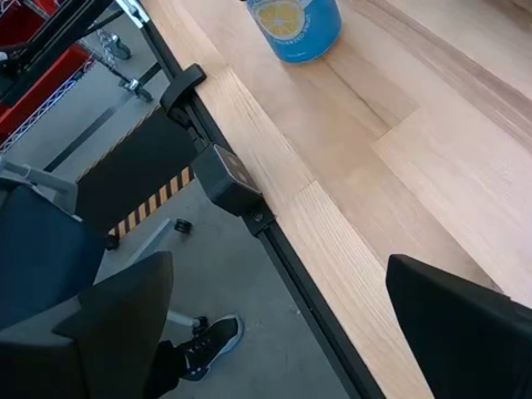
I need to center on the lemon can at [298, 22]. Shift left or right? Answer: right
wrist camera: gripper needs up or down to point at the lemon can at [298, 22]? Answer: up
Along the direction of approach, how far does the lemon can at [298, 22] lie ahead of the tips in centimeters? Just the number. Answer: 22.2
